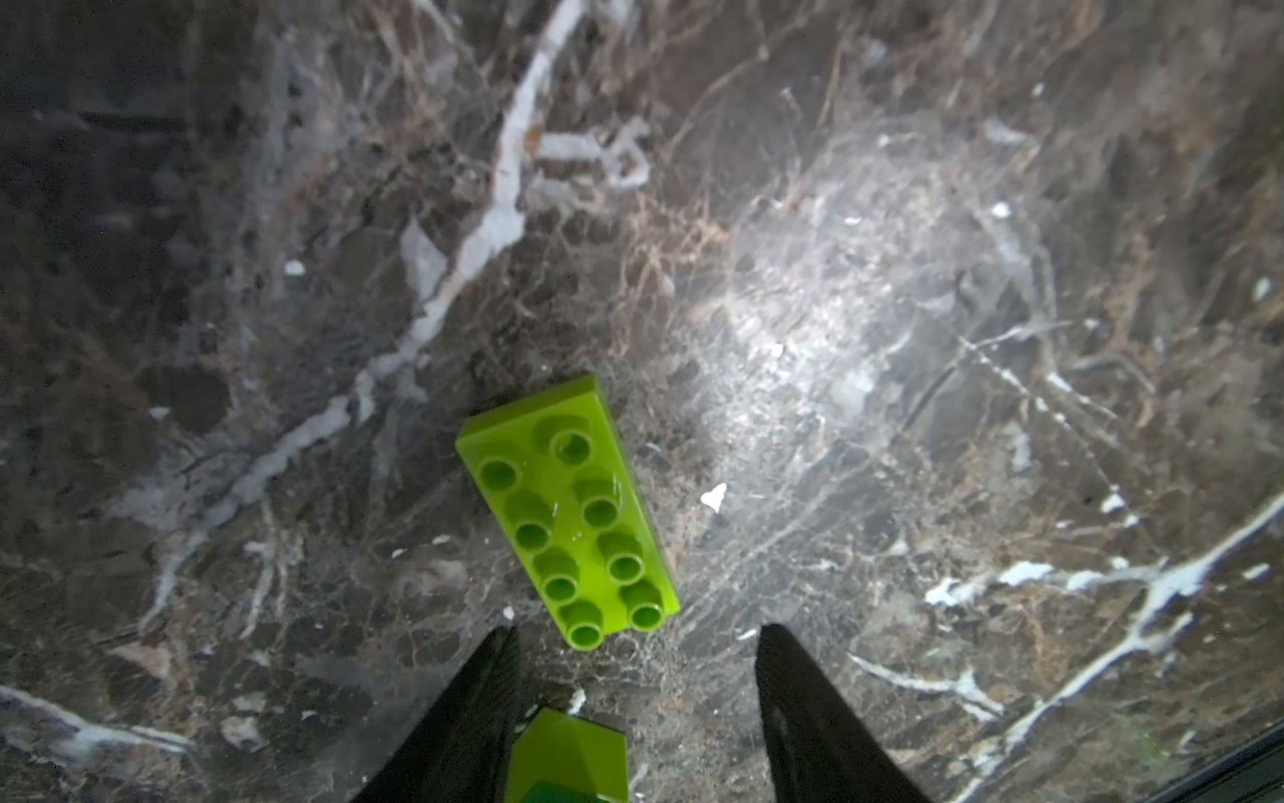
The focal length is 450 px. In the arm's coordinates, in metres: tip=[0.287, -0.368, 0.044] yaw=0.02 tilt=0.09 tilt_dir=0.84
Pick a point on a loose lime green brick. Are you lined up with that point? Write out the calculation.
Loose lime green brick: pixel (566, 510)
Spot straight below the gripper: (627, 590)
Offset right in the image ~ -0.013 m
Offset up in the image ~ 0.020 m
Image right, in the arm's axes = (cos(yaw), sin(yaw)) = (cos(0.02), sin(0.02)) = (1.000, 0.020)
Image up, in the arm's axes = (-sin(yaw), cos(yaw)) = (-0.020, 1.000)
Move = offset right * image right + offset up * image up = -0.013 * (1.000, 0.020) + 0.020 * (-0.020, 1.000) = (-0.013, 0.020) m
New position = tip + move = (0.287, -0.368) + (-0.013, 0.020) = (0.274, -0.348) m
Distance to move = sqrt((-0.013)**2 + 0.020**2) = 0.024 m
Lined up (within 0.02 m)? 0.024 >= 0.02, so no
